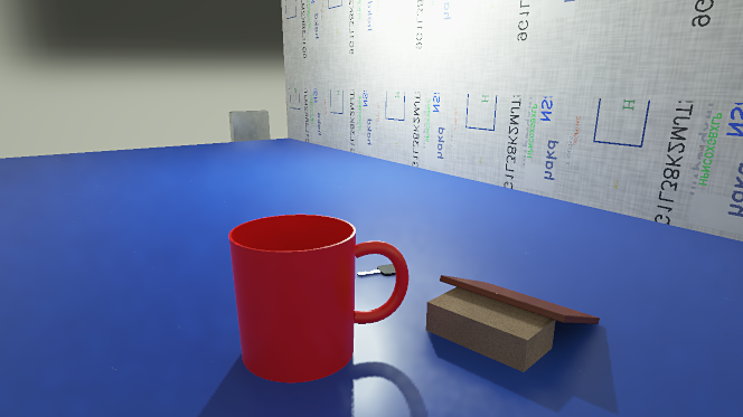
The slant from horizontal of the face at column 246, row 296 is 88°.
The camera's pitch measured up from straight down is 75°.
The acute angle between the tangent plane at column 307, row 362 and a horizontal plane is 89°.
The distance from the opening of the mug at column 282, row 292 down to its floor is 9.0 centimetres.
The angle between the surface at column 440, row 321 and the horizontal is 90°.
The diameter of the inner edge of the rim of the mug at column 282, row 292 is 8.5 centimetres.
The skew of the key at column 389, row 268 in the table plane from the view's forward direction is 68°.
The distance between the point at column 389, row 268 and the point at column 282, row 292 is 22.8 centimetres.
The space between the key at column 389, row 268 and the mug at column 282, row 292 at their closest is 11.0 centimetres.
